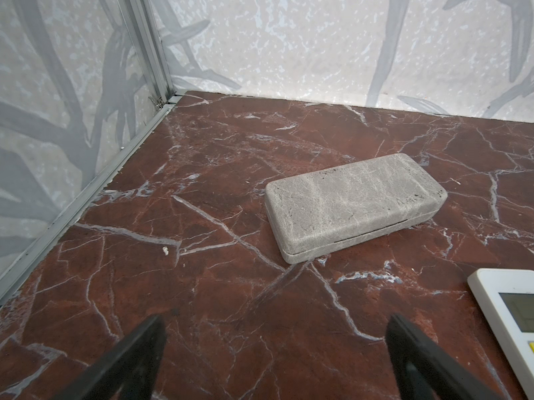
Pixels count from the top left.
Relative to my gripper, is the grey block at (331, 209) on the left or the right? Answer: I'm going with right.
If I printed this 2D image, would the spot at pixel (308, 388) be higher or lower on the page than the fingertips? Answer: The spot at pixel (308, 388) is lower in the 2D image.
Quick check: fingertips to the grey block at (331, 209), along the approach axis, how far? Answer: Approx. 104 mm.
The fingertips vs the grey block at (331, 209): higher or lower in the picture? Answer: The fingertips are lower in the picture.
